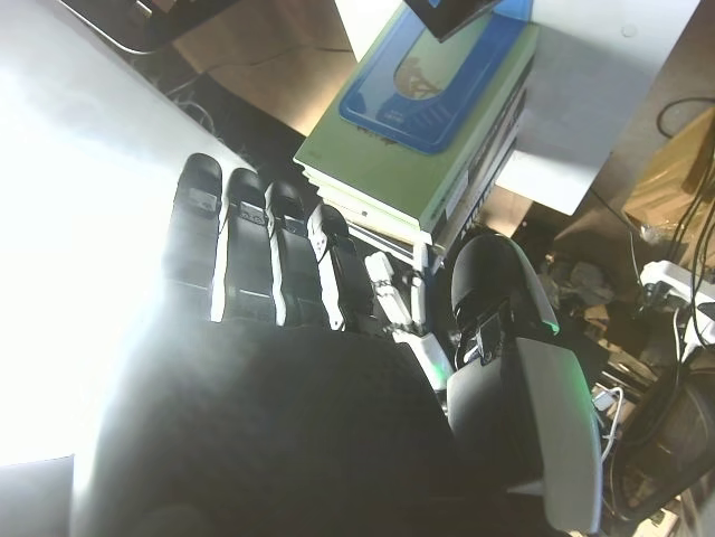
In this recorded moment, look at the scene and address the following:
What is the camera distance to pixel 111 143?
30.82 inches

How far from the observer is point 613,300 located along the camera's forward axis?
2.51 meters

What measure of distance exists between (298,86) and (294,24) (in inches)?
6.62

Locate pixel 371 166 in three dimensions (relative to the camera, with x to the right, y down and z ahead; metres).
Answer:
(0.003, -0.151, 0.432)

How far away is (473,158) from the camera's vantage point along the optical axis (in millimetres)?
434

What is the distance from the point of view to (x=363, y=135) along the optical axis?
1.445 ft

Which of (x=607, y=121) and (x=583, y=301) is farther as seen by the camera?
(x=583, y=301)

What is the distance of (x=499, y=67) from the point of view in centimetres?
42.7

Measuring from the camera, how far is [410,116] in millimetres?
433

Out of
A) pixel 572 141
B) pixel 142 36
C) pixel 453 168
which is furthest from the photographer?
pixel 572 141

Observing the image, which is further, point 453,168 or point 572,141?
point 572,141

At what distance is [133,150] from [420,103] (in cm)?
71.3

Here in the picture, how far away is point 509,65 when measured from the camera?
0.43 meters

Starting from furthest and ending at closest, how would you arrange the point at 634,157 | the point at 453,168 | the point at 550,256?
the point at 550,256 → the point at 634,157 → the point at 453,168

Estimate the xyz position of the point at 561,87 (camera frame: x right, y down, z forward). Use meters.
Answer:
(0.259, -0.279, 0.490)

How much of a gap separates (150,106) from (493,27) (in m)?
0.71

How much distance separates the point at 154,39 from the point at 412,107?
0.879 ft

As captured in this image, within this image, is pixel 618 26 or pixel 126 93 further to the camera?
pixel 126 93

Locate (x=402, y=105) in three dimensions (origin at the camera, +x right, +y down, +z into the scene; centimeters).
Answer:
(4.0, -22.5, 43.8)

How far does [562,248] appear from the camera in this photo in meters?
2.26

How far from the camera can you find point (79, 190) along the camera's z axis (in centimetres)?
79.9

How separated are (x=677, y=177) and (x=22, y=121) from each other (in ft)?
4.78

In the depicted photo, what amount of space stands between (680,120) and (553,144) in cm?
74.6
